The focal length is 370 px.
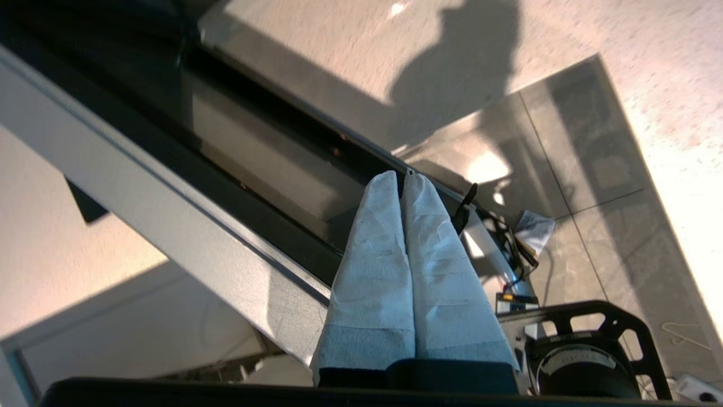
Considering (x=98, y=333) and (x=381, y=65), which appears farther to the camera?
(x=98, y=333)

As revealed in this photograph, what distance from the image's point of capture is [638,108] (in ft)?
1.053

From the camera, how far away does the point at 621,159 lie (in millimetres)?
335

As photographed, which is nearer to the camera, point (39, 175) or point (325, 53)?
point (325, 53)

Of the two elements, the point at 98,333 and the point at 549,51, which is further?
the point at 98,333

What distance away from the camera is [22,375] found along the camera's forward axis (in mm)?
676

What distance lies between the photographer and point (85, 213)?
557 millimetres

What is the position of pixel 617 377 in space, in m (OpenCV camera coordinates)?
(0.242, 0.165, 0.341)

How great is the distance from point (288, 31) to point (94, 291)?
51.6 cm

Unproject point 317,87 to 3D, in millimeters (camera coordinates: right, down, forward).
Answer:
(-50, -130, 409)

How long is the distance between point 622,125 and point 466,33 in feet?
0.549

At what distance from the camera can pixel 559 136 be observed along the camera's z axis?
35.0 centimetres

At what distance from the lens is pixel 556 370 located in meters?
0.364

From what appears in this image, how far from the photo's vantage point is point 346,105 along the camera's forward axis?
1.318 ft

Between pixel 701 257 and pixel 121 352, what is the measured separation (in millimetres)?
790

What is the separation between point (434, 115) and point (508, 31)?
0.332 feet

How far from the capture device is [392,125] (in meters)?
0.390

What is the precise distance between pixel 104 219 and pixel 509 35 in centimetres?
59.5

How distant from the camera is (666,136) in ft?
1.043

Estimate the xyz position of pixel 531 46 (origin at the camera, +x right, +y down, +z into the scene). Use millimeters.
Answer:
(158, -146, 337)

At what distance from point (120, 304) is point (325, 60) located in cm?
50.7
